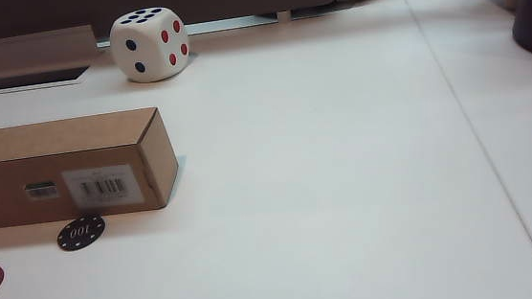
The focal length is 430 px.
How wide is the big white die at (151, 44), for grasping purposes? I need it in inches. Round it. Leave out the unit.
4

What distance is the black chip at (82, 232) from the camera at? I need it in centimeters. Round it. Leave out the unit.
37

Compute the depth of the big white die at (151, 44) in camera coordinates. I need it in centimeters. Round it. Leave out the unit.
58

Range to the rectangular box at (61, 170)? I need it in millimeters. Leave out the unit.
358

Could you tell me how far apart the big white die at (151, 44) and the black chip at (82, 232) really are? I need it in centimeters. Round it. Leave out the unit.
30

